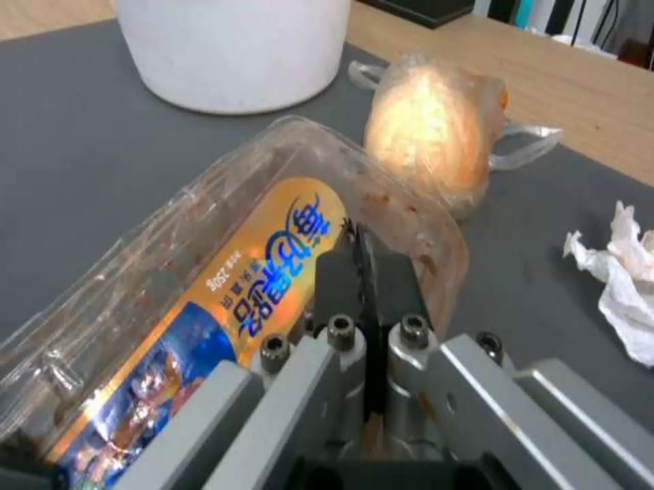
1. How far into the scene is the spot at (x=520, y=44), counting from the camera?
43.0 centimeters
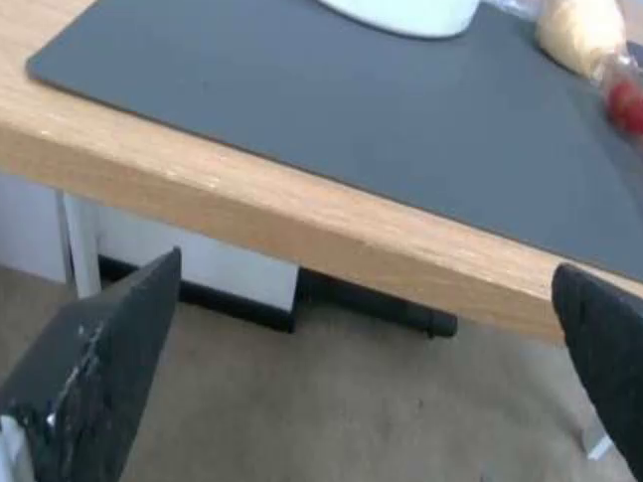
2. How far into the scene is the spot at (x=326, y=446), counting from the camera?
106.7 centimeters
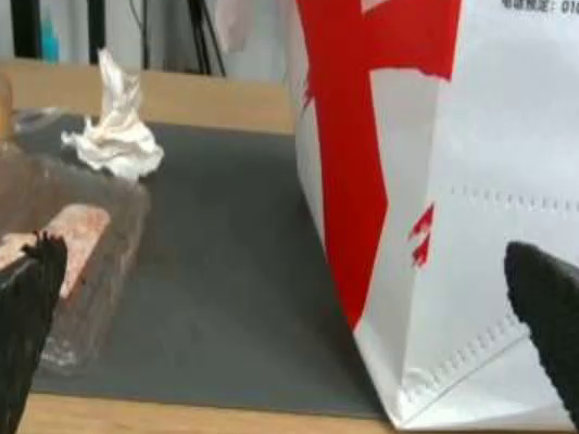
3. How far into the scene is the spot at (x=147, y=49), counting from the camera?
242.1 centimeters
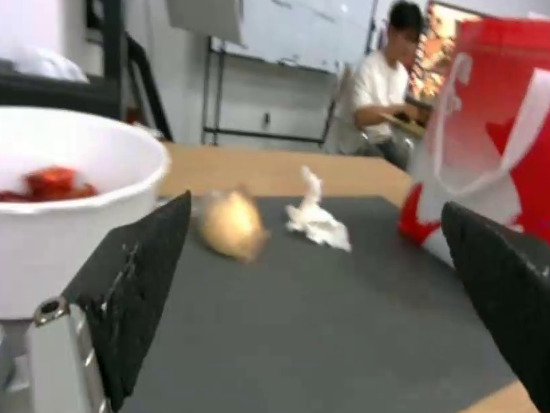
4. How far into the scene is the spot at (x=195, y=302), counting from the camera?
35.1 centimeters
